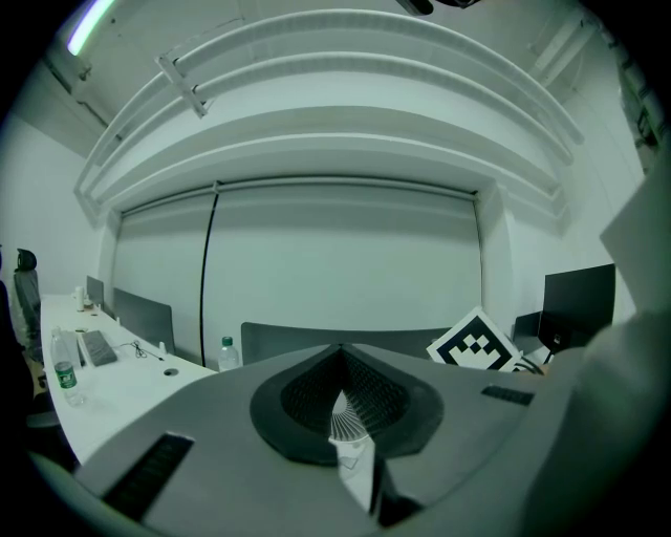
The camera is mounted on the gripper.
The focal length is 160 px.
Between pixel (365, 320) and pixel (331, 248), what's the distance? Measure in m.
0.413
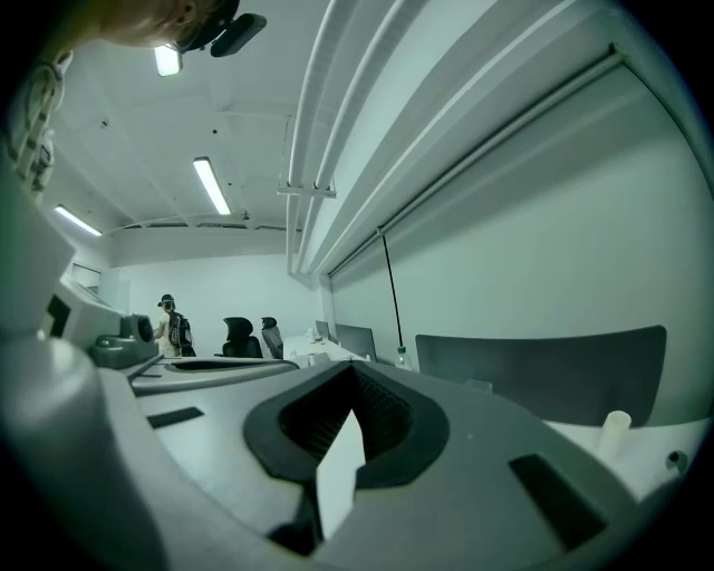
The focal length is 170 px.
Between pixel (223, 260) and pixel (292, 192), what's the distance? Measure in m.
3.189
